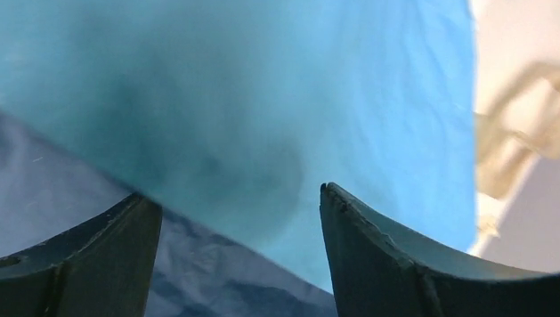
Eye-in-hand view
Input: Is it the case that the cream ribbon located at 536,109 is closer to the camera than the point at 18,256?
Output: No.
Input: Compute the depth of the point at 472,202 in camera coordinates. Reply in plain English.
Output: Maybe 33.6 centimetres.
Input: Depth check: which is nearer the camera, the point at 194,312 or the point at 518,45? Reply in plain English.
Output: The point at 194,312, it seems.
